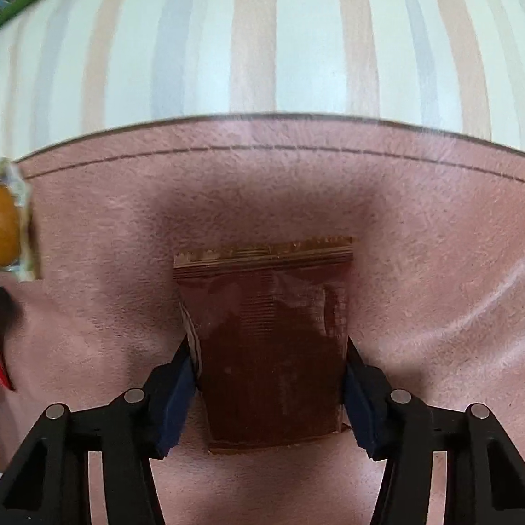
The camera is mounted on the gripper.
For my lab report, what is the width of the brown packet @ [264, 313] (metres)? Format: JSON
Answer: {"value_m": 0.057}
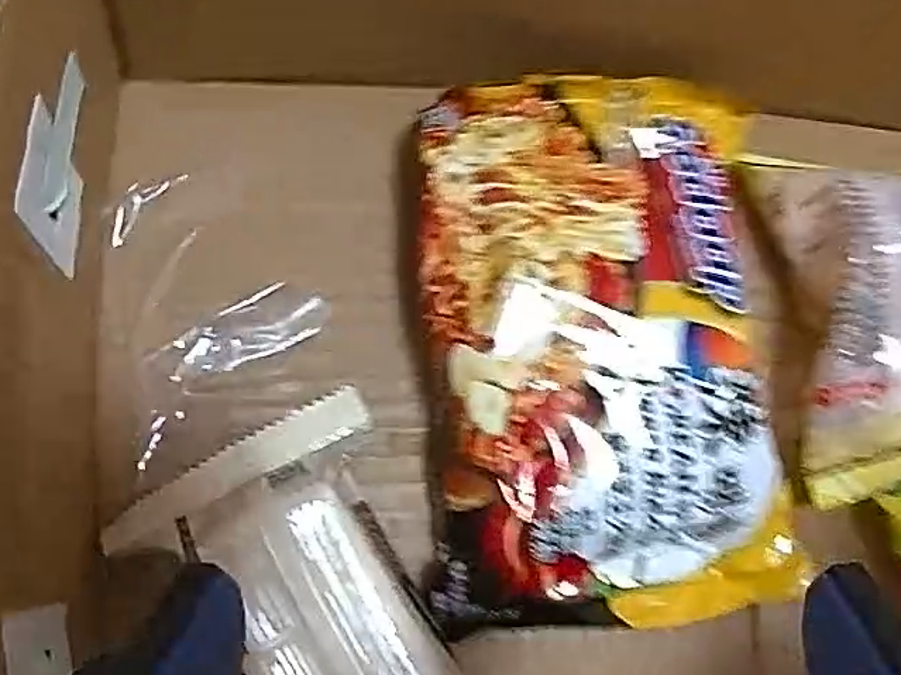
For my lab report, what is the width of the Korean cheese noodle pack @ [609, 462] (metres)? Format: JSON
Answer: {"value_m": 0.093}
